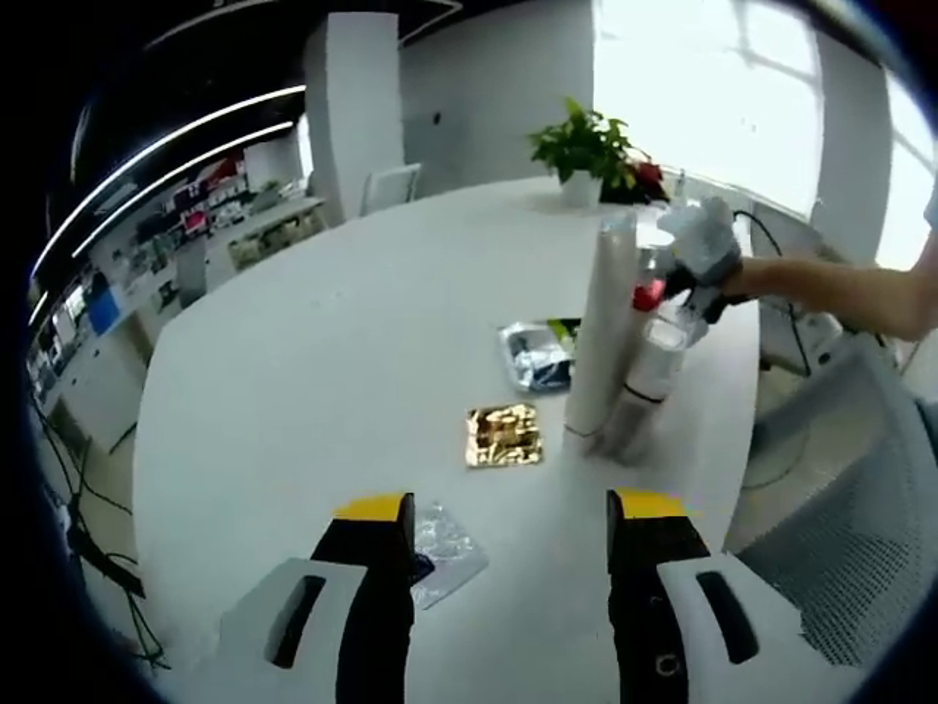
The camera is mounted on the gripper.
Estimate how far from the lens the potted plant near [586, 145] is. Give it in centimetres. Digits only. 77.8
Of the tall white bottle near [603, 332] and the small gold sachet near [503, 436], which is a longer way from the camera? small gold sachet
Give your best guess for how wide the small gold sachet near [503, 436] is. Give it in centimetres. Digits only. 6.3
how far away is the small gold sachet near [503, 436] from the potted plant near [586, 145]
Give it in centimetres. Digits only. 94.0
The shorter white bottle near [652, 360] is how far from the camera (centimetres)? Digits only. 16.5
